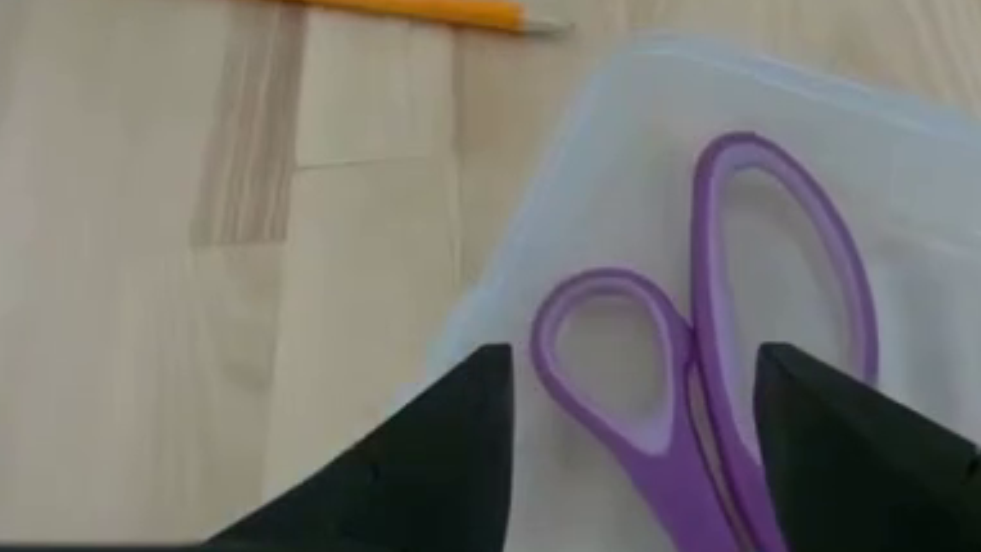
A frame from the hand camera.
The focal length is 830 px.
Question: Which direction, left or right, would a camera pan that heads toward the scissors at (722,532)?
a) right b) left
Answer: a

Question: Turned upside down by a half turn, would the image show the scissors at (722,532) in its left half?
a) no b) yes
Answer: b

